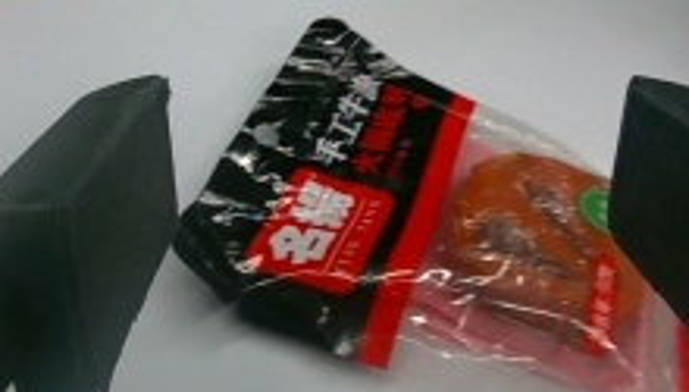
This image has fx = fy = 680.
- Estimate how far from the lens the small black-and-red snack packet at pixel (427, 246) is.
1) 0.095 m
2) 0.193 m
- 2
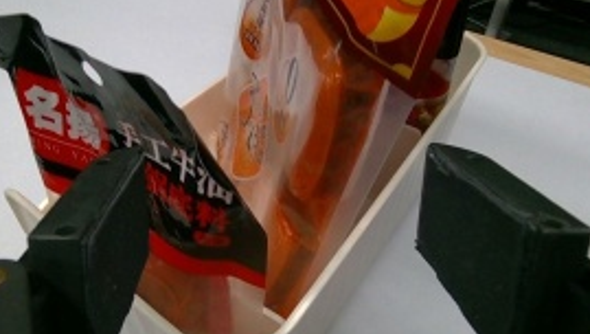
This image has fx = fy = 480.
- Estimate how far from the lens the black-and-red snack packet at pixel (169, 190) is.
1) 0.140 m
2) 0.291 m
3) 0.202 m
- 1
